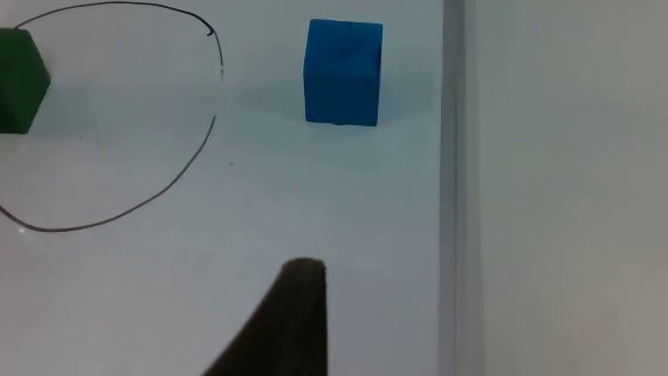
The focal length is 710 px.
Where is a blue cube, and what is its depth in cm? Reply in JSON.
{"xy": [342, 72], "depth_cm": 44.3}
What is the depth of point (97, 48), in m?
0.525
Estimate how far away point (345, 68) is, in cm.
44.5
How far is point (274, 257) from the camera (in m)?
0.412
